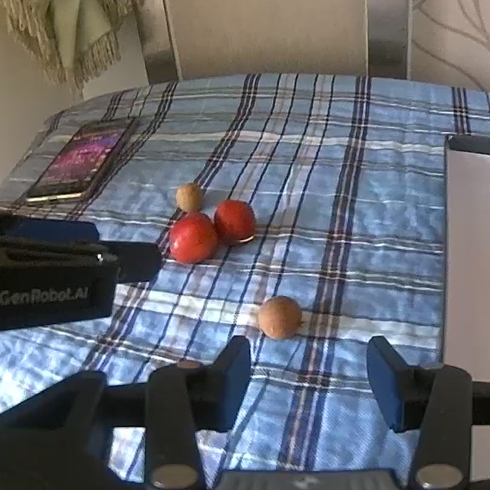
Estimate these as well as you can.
Q1. Which sits closer to the frame's left border: the brown-yellow fruit located at column 278, row 316 or the red fruit located at column 194, row 242? Return JSON.
A1. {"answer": "the red fruit"}

Q2. After trading the spots of the red fruit located at column 194, row 242 and the brown-yellow fruit located at column 278, row 316, which way would the brown-yellow fruit located at column 278, row 316 have moved in the picture, right or left? Return JSON.
A2. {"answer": "left"}

Q3. Sweeping your gaze up the frame from its lower edge, which would you notice first, the red fruit located at column 194, row 242 or the brown-yellow fruit located at column 278, row 316? Return JSON.
A3. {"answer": "the brown-yellow fruit"}

